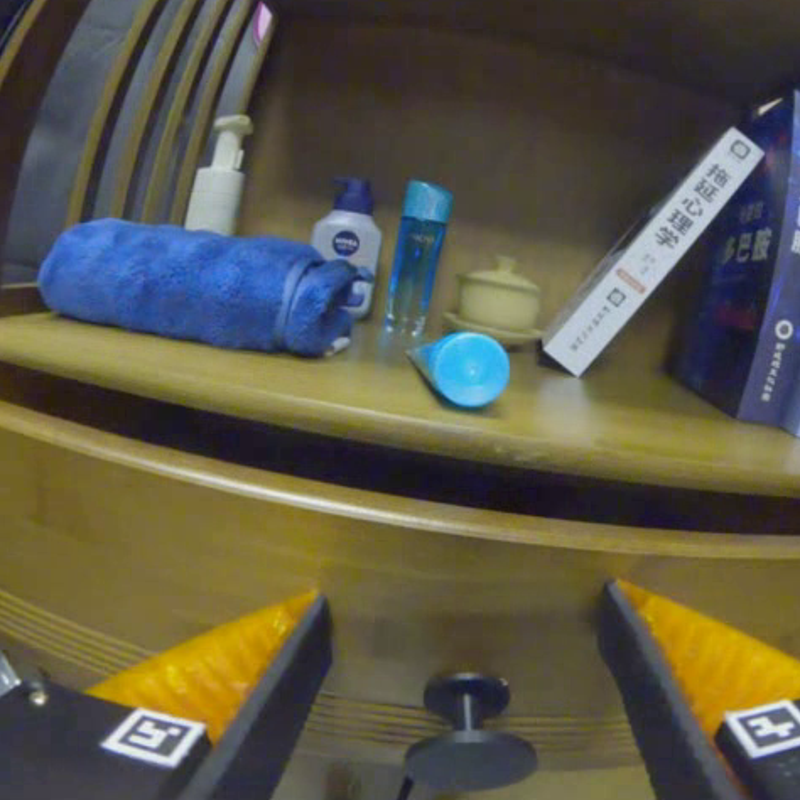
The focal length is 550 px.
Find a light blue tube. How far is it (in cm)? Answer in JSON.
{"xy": [461, 367], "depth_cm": 21.4}
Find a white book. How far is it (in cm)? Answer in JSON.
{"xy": [652, 252], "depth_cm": 35.6}
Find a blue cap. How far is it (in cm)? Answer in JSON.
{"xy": [353, 194], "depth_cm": 43.4}
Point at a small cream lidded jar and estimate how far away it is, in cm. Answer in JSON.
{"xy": [497, 299], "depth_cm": 42.1}
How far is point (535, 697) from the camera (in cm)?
15.2
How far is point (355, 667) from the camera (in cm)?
14.6
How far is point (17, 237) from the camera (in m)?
0.430
